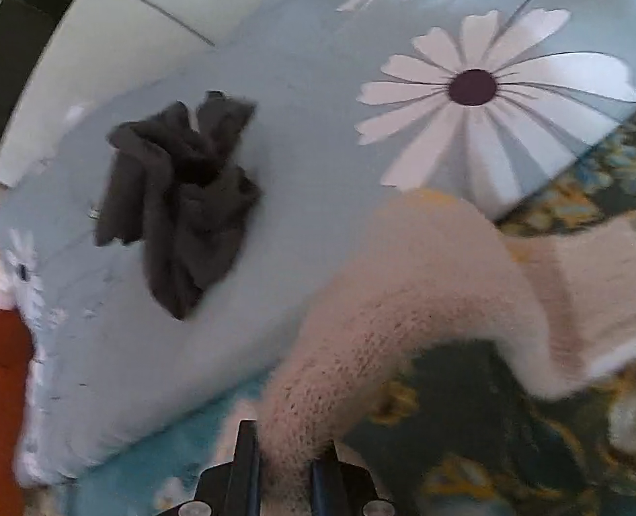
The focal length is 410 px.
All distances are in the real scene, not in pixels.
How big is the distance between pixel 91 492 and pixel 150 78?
1.27m

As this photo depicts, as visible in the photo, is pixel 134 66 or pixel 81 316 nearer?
pixel 81 316

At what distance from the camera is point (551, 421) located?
0.536ft

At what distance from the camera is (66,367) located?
1.951 feet

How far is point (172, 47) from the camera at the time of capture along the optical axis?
46.59 inches

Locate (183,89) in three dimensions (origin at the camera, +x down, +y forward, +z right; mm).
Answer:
(-391, 839, -290)

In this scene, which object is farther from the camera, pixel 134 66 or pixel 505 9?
pixel 134 66

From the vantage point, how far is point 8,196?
831mm

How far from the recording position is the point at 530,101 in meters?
0.21

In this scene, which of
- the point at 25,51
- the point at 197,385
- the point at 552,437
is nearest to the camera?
the point at 552,437

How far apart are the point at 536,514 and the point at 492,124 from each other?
0.21m

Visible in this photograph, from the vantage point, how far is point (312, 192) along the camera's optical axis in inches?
12.68

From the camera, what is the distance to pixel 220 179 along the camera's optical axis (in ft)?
1.34

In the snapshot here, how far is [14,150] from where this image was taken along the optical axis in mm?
1238

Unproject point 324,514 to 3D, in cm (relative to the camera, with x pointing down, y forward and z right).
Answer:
(5.3, 7.3, 0.2)

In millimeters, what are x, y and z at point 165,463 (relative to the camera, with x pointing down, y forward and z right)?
(206, 357, -155)

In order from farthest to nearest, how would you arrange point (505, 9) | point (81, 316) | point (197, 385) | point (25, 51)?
point (25, 51), point (81, 316), point (197, 385), point (505, 9)

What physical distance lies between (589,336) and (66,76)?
1.54 m

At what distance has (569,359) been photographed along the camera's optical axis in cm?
16.6

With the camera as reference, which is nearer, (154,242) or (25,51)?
(154,242)

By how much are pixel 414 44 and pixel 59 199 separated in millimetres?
835

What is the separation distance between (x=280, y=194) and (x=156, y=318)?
0.684 feet

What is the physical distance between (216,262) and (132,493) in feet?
0.94
